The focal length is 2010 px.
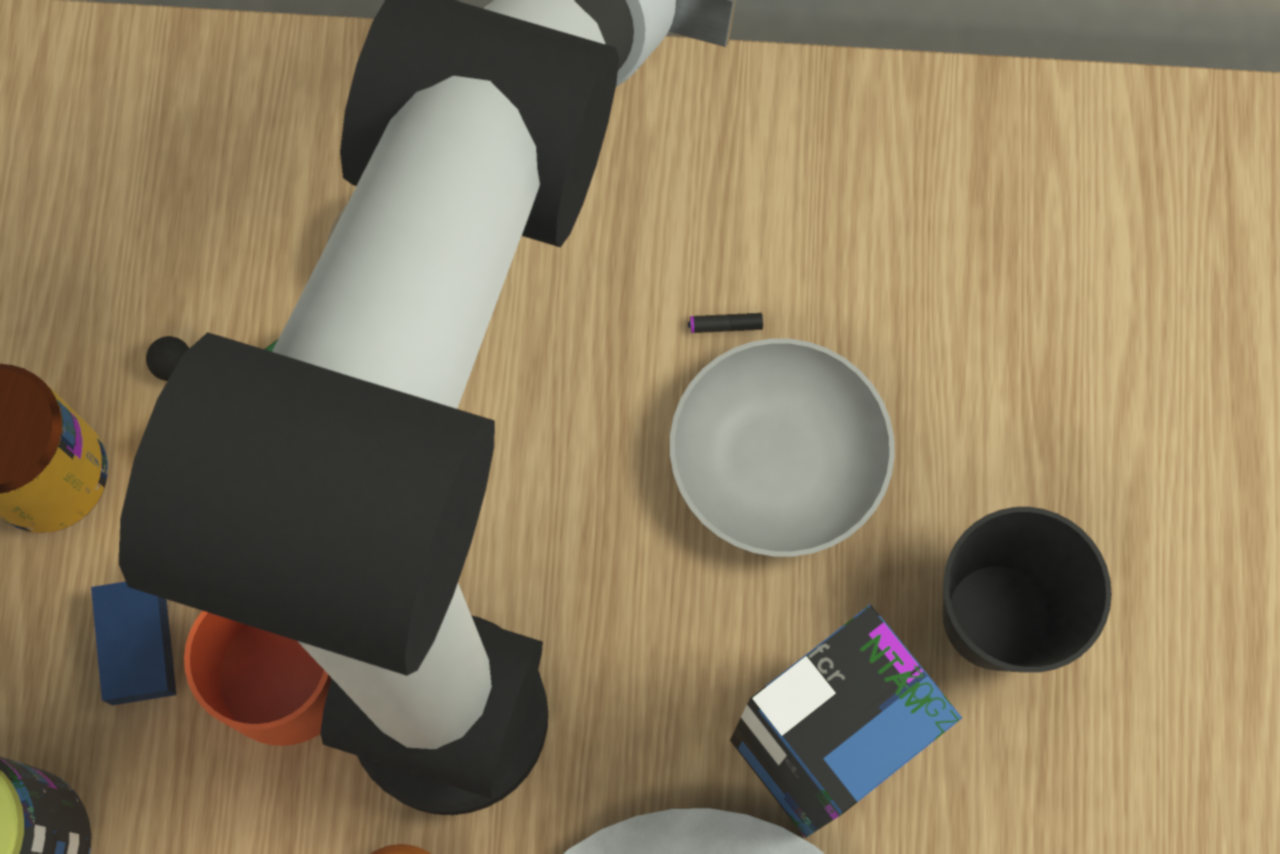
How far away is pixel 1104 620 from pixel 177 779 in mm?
530

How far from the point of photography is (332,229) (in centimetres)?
120.4

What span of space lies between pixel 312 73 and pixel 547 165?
51.4 centimetres

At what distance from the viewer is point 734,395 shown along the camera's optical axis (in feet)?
3.944

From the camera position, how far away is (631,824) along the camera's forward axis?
3.691 feet

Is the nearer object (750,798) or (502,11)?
(502,11)

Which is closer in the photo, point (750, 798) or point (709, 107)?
point (750, 798)

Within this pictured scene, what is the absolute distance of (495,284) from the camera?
73.2cm

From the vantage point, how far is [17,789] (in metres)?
1.031

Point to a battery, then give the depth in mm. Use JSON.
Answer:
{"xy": [726, 322], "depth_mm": 1214}

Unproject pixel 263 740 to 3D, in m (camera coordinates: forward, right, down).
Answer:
(1.132, -0.212, 0.177)

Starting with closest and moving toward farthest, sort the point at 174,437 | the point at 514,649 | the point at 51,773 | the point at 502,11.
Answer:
1. the point at 174,437
2. the point at 502,11
3. the point at 514,649
4. the point at 51,773

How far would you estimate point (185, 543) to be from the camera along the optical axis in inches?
23.66

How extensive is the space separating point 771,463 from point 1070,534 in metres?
0.187

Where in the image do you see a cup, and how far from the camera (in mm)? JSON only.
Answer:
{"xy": [1025, 591], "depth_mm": 1180}

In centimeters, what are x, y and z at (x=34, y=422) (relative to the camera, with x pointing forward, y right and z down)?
(109.2, -32.9, -0.2)

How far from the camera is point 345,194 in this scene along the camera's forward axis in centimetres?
124.4

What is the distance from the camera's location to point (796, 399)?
3.958 feet

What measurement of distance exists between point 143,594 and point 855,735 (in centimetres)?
43.7
